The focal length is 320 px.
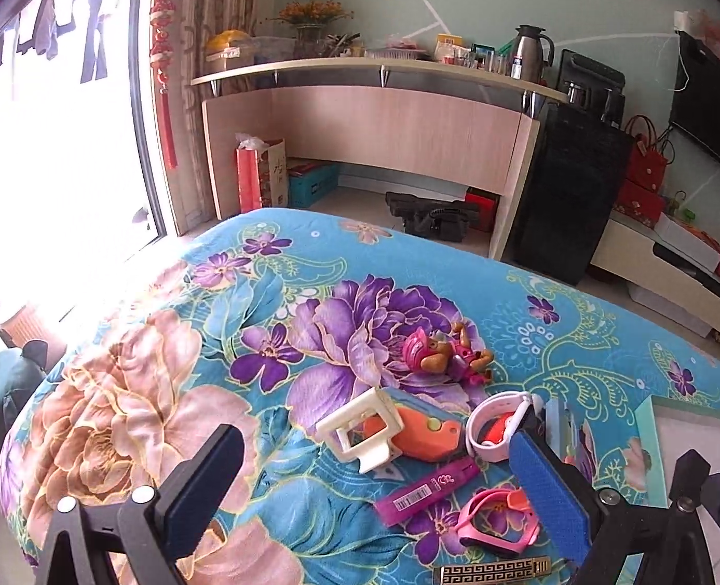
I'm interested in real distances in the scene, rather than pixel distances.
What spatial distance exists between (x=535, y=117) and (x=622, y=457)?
3.041ft

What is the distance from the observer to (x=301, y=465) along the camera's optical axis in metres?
0.20

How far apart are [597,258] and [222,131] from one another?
1.70 m

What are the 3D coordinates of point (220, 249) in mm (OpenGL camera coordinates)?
(-193, 64, -412)

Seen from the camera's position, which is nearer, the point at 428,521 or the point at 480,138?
the point at 428,521

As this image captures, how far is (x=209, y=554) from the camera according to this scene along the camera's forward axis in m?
0.14

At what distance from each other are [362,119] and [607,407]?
1.44 metres

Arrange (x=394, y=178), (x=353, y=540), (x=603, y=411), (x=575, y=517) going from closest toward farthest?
(x=575, y=517)
(x=353, y=540)
(x=603, y=411)
(x=394, y=178)

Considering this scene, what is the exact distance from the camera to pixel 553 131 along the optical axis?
88.7 cm

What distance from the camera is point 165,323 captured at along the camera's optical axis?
0.29m

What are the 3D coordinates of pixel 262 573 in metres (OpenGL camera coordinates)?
(-0.064, -0.171, -0.134)

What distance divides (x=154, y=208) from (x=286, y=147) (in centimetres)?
74.3

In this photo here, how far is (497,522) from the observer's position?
165 mm

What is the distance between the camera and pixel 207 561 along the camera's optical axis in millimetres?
134

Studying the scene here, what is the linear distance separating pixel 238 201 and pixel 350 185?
63.8cm

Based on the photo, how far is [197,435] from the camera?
20.7 cm

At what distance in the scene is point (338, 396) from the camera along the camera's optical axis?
247 mm

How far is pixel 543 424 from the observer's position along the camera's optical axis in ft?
0.73

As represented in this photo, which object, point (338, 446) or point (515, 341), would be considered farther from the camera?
point (515, 341)

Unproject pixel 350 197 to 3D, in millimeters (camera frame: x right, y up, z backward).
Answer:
(-52, 507, -1646)

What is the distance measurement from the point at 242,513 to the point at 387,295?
0.853 feet

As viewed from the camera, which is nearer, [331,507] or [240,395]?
[331,507]

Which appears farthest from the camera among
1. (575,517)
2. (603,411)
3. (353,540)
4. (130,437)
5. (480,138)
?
(480,138)
